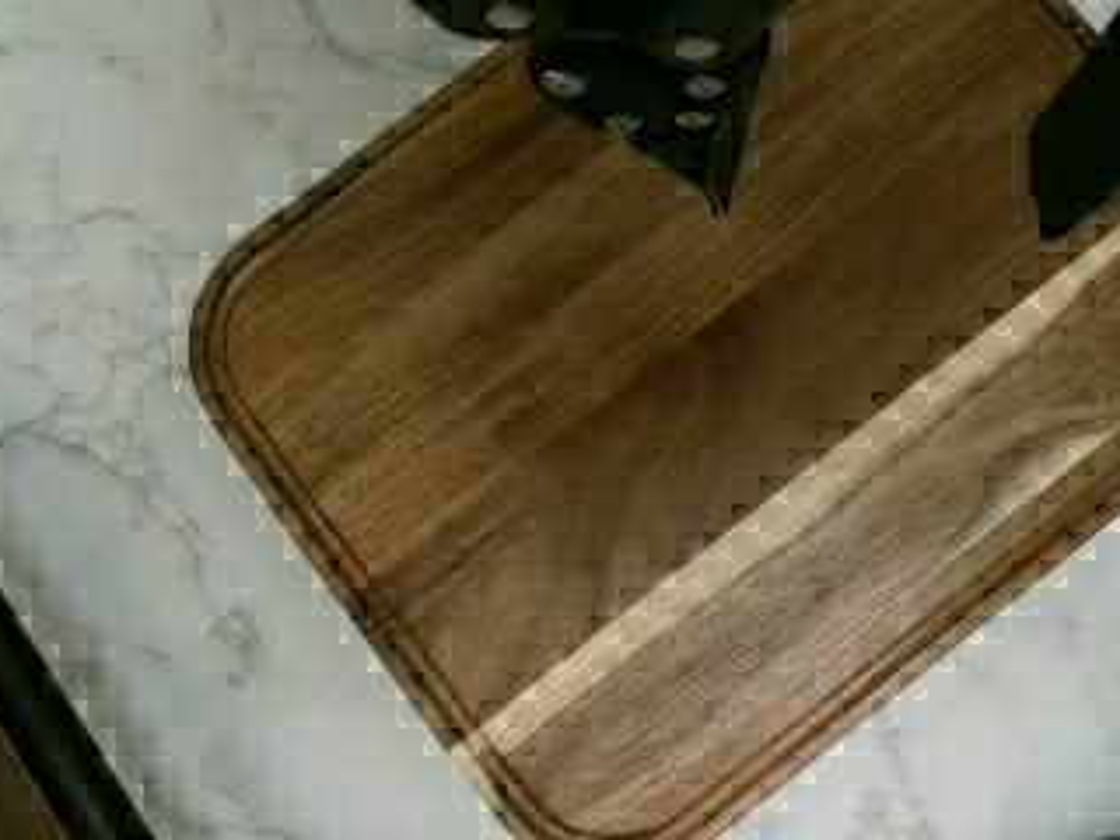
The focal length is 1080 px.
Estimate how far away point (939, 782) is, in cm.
43.4
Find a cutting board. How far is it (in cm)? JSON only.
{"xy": [673, 456], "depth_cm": 44.1}
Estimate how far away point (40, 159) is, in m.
0.485
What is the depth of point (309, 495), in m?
0.447
